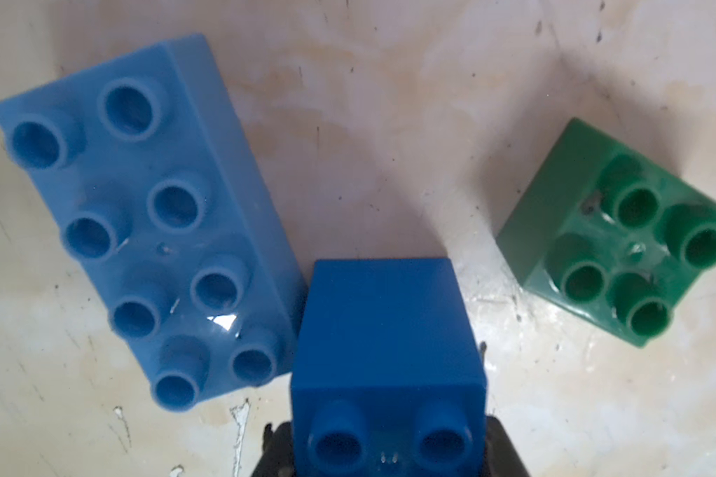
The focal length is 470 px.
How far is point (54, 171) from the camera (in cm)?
7.3
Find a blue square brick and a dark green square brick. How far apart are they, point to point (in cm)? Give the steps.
Blue square brick: at (387, 334), depth ≈ 8.4 cm
Dark green square brick: at (620, 244), depth ≈ 8.8 cm
Gap across the image ≈ 4.6 cm
Depth gap = 8.8 − 8.4 = 0.4 cm
Total distance = √(gap across the image² + depth gap²) = √(4.6² + 0.4²) = 4.6 cm
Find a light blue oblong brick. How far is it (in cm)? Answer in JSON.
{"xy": [148, 224], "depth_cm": 7.8}
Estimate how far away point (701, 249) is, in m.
0.086
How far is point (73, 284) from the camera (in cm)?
10.3
